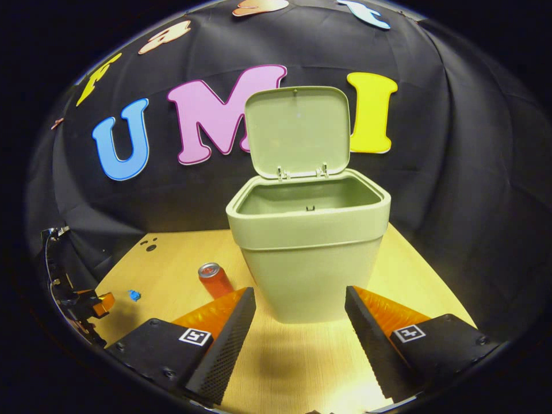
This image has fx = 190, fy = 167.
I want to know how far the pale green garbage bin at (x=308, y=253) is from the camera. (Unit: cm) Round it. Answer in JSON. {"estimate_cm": 20}
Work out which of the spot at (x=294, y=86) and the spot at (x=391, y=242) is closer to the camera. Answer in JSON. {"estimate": "spot at (x=294, y=86)"}
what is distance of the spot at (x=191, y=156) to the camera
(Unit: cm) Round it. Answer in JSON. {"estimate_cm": 56}
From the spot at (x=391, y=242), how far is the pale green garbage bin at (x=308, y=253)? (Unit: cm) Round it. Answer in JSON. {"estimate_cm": 45}
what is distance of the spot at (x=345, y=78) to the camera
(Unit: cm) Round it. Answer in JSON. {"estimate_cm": 40}
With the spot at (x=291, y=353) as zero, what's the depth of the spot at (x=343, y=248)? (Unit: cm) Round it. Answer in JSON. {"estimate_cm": -5}
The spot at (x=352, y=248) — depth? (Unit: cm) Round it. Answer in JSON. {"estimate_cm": 20}
